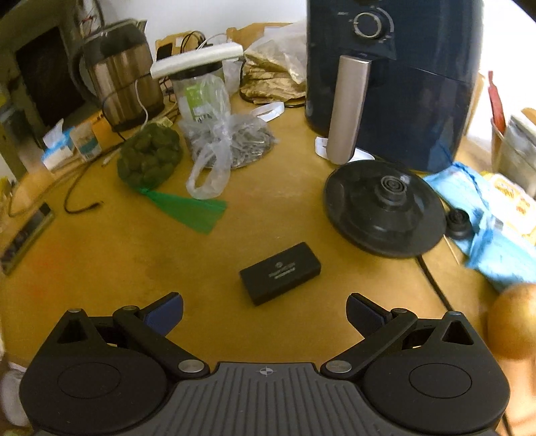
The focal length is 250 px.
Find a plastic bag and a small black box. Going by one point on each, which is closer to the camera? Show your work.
Plastic bag: at (221, 148), depth ≈ 32.3 cm
Small black box: at (280, 272), depth ≈ 21.5 cm
Depths: 21.5 < 32.3
Closer to the camera: small black box
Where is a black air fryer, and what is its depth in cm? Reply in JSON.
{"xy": [395, 77], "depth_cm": 21.0}
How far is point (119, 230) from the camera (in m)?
0.285
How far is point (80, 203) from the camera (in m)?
0.335
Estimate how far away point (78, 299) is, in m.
0.227
